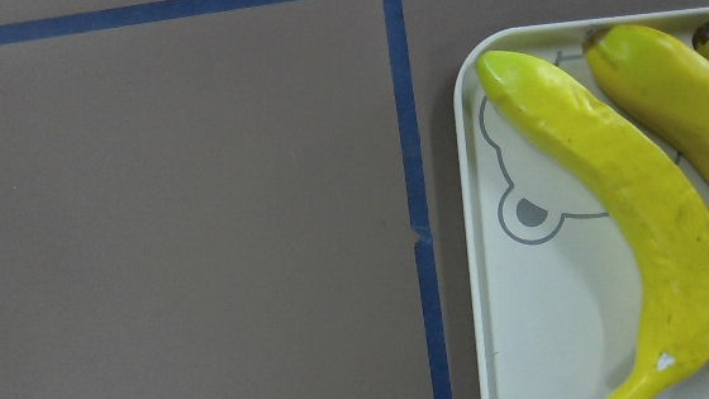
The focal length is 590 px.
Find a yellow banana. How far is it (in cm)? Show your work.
Position in the image: (660, 213)
Opposite edges: (567, 74), (683, 378)
Apparent size = √((683 - 567)² + (378 - 74)²) = 325 px
Real size ≈ 16.2 cm
Depth = focal length × real size / apparent size = 590 × 16.2 / 325 = 29.4 cm
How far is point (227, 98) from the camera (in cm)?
31.3
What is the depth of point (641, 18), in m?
0.298
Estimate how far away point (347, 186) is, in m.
0.315
